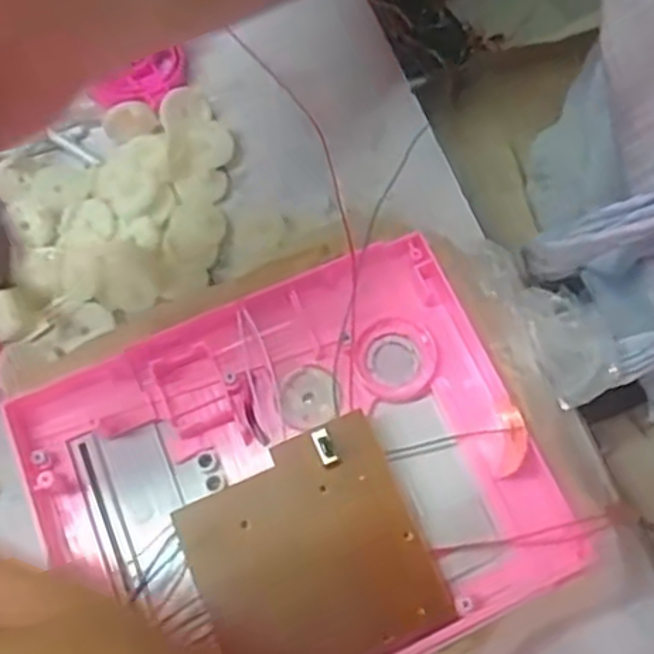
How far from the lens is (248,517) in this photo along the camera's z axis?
0.281 meters

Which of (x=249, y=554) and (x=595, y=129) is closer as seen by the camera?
(x=249, y=554)

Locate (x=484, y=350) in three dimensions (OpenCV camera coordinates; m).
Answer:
(0.060, 0.008, 0.307)

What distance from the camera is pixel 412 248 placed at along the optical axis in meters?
0.310

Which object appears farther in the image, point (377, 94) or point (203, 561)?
point (377, 94)

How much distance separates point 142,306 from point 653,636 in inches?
9.18

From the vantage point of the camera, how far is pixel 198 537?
0.915 feet

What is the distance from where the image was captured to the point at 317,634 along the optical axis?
27.0 cm

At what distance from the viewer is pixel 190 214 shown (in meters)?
0.361

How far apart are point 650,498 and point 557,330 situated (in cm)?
12.7

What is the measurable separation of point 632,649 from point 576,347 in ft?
0.359

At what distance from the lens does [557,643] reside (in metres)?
0.296

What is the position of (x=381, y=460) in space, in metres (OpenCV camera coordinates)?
(0.020, 0.045, 0.287)

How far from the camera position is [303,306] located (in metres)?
0.315

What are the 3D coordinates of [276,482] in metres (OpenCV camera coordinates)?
(-0.016, 0.052, 0.285)

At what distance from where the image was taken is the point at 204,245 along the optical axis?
1.169 ft

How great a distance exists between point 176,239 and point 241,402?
8.9 cm

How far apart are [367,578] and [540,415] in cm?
8.4

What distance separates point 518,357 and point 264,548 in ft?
0.371

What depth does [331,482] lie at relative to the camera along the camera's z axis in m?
0.284
